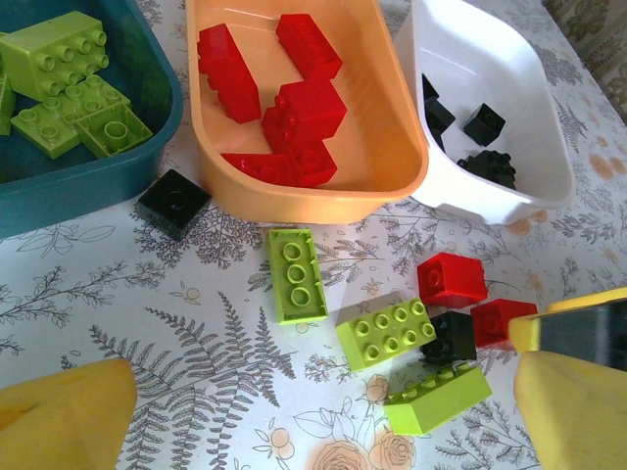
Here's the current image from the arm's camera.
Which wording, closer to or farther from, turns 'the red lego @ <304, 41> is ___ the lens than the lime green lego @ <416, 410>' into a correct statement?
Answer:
farther from
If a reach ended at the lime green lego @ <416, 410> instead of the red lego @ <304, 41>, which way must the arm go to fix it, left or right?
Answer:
left
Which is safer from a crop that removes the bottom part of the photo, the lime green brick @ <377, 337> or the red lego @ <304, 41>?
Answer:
the red lego
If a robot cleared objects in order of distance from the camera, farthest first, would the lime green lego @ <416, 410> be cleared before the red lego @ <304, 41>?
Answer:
no
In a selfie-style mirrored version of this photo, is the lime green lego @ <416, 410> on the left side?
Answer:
yes
